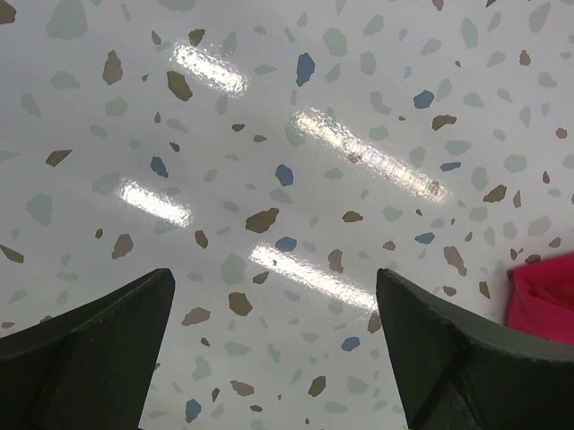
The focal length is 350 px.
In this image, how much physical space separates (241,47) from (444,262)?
0.721ft

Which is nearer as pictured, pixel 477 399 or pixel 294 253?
pixel 477 399

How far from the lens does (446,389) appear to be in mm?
84

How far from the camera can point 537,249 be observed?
11.23 inches

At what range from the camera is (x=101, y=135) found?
9.10 inches

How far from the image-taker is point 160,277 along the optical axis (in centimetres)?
13.3

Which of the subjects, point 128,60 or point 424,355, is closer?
point 424,355

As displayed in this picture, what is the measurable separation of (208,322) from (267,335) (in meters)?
0.047

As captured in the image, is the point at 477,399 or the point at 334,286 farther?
the point at 334,286

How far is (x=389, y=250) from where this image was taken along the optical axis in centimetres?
27.0

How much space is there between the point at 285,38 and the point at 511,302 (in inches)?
10.63

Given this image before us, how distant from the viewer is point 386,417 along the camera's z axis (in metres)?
0.300

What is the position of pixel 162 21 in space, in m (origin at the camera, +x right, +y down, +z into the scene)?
(-0.083, -0.126, 0.222)

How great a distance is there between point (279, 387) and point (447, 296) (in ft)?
0.512

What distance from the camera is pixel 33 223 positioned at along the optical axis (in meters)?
0.237

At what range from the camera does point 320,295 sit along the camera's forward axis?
0.890ft

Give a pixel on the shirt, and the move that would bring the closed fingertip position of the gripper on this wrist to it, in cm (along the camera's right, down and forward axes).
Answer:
(549, 305), offset (19.0, 3.8, 9.7)

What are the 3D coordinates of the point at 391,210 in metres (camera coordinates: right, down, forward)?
(0.075, -0.005, 0.264)
